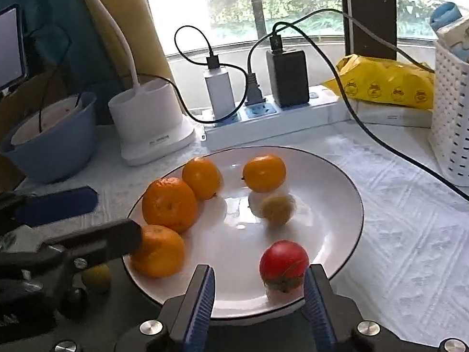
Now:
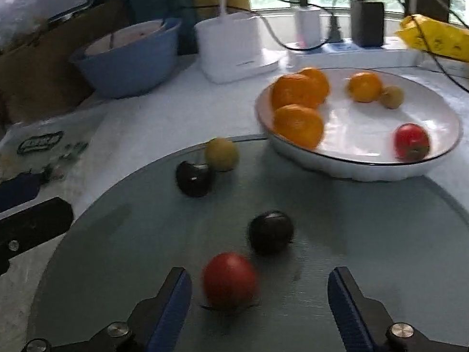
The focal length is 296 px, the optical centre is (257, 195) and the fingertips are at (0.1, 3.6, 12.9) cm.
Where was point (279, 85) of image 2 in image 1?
[149, 196]
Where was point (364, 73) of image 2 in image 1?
[265, 157]
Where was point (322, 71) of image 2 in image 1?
[215, 159]
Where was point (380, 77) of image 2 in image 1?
[284, 159]
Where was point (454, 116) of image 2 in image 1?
[361, 210]
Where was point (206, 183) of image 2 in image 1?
[82, 309]
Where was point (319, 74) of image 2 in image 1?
[206, 166]
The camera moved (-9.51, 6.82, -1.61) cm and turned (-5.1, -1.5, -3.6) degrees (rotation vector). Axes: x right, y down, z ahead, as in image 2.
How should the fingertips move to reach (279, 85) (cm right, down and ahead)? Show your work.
Match in image 1: (149, 196)
Lens distortion: small
Without the rotation = (149, 196) rotated by (5.1, 1.5, 3.6) degrees = (158, 163)
Shift in x = 158 - 279 = -121 px
Pixels from centre = 158 - 257 = -99 px
Depth = (focal length * move right - pixels from centre * move ahead) / shift = (296 * (-9.51) - (-99) * (-1.61)) / (-121) = (-2814.96 - 159.39) / (-121) = -2974.35 / (-121) = 24.6 cm
Right of the camera ≈ 1.9 cm
Down from the camera ≈ -9.5 cm
Offset = (right, down, depth) - fingertips = (1.9, -9.5, 24.6) - (0.1, 3.6, 12.9) = (1.8, -13.1, 11.7) cm
Is that point where the fingertips would close? no
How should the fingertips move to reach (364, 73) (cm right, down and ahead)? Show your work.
Match in image 1: (265, 157)
Lens distortion: too large to triangulate
Depth by eye ≈ 26.5 cm
Right of the camera ≈ 10.7 cm
Down from the camera ≈ -12.1 cm
Offset = (right, down, depth) - fingertips = (10.7, -12.1, 26.5) - (0.1, 3.6, 12.9) = (10.6, -15.7, 13.6) cm
Is that point where the fingertips would close? no
